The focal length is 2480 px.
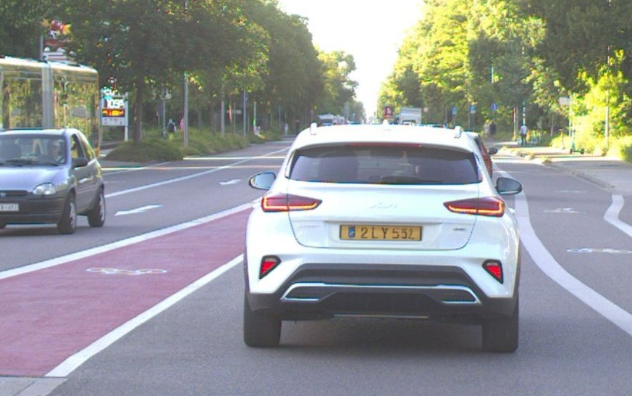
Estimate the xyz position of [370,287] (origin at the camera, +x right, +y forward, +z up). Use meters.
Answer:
(0.33, 15.11, -0.54)

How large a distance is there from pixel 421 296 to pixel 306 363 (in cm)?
96

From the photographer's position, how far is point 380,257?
15099mm

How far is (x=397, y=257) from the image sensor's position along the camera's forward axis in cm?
1508

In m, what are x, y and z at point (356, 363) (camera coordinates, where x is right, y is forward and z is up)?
(0.26, 15.55, -1.03)

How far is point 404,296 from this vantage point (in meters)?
15.0

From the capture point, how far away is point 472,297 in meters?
15.1

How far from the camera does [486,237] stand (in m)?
15.2

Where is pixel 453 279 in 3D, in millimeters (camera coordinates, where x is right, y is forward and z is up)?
(835, 15071, -492)

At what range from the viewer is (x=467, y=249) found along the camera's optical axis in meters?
15.1

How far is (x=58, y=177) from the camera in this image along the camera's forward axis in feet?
110

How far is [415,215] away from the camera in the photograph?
15.1 metres

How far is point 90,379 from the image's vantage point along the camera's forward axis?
1446 cm
